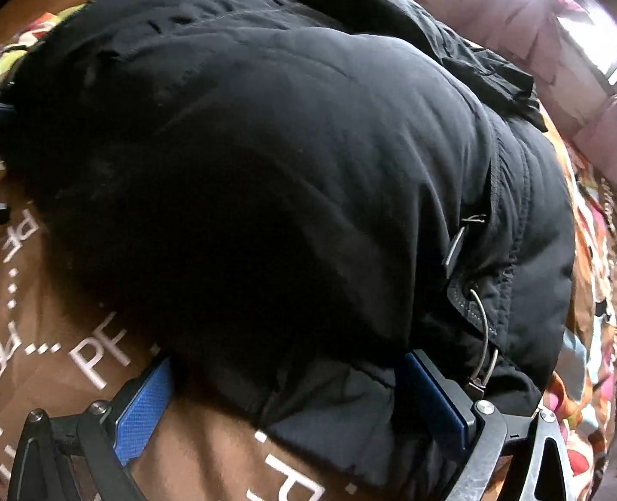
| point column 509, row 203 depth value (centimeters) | 10.4 |
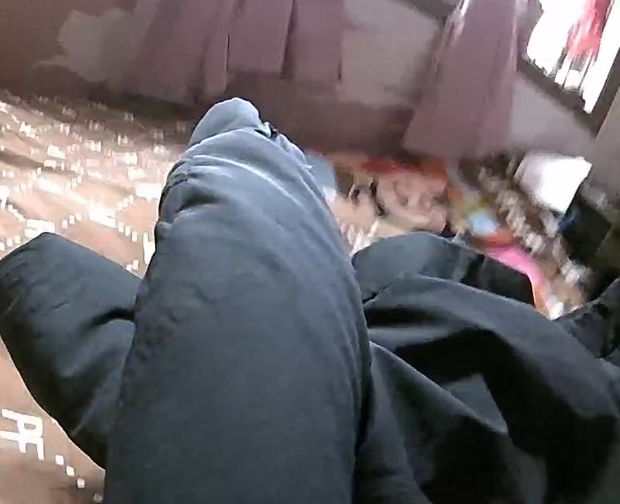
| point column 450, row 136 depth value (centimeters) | 122.7 |
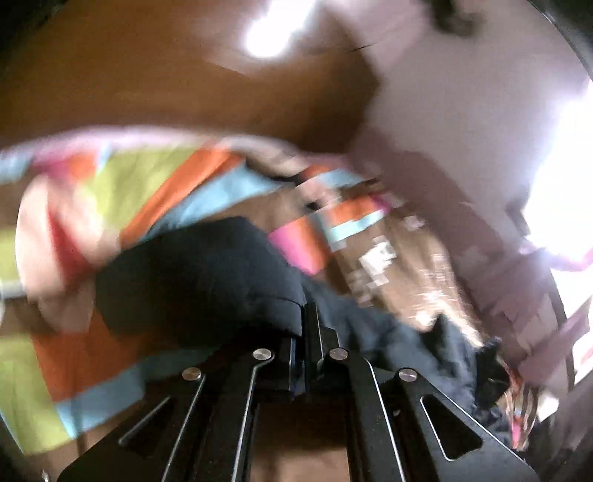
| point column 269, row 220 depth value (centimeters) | 33.9 |
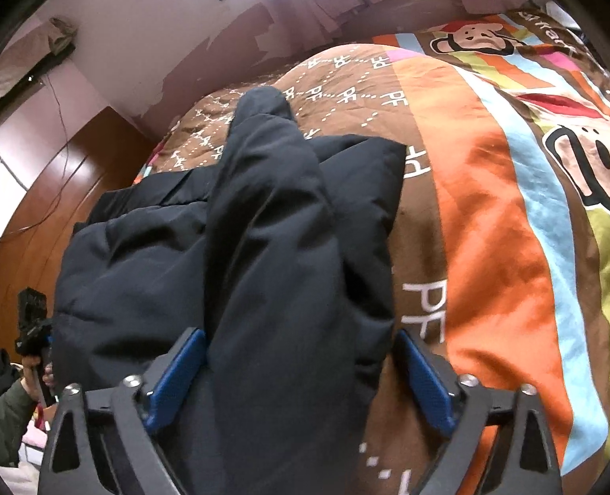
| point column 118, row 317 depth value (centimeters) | 10.1 |
